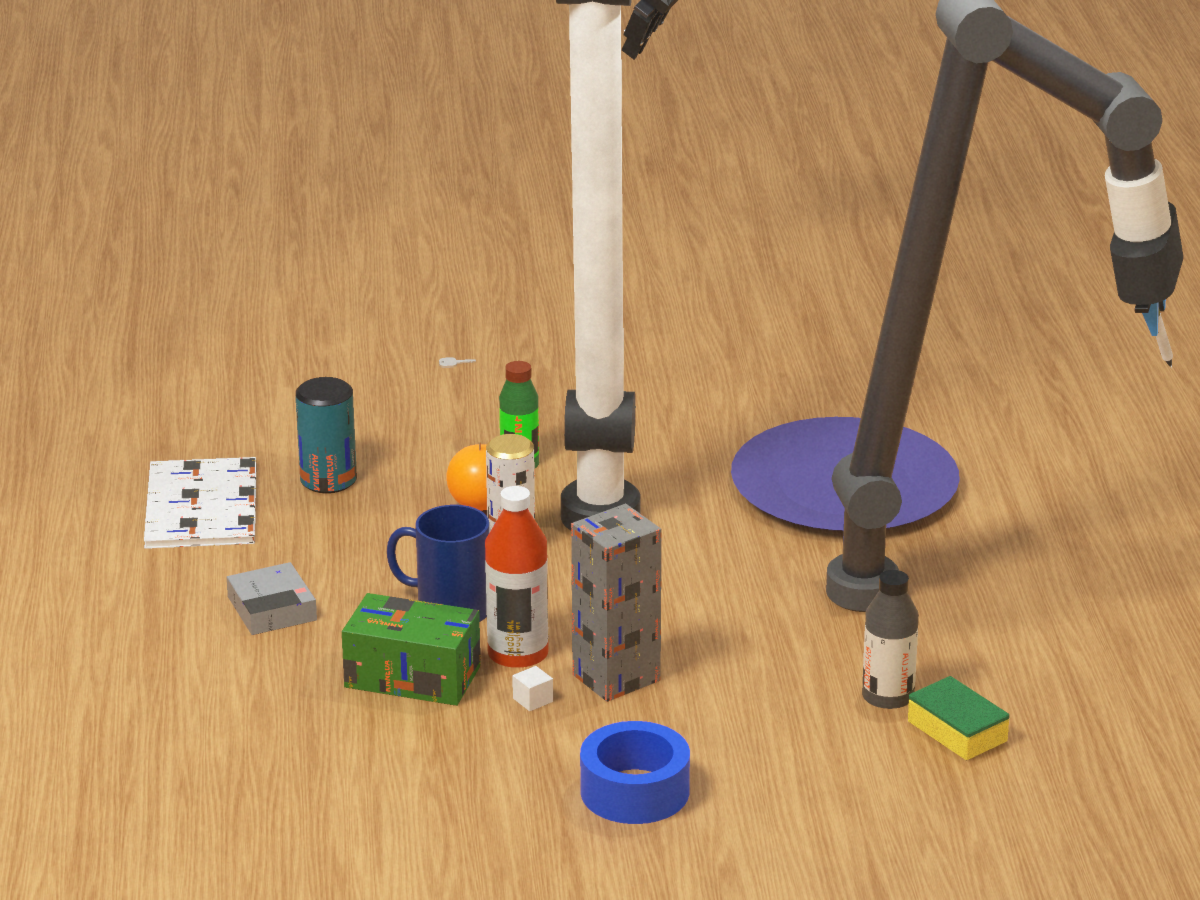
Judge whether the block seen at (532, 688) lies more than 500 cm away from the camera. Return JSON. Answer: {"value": false}
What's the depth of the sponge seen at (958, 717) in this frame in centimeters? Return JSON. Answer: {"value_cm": 325}
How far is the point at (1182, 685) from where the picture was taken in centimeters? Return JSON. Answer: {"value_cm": 336}
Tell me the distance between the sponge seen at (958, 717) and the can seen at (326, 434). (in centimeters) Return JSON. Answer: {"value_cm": 85}
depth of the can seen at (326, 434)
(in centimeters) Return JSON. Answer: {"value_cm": 367}
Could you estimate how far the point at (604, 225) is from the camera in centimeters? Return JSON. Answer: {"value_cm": 342}
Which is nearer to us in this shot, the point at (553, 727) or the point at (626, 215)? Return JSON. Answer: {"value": "point at (553, 727)"}
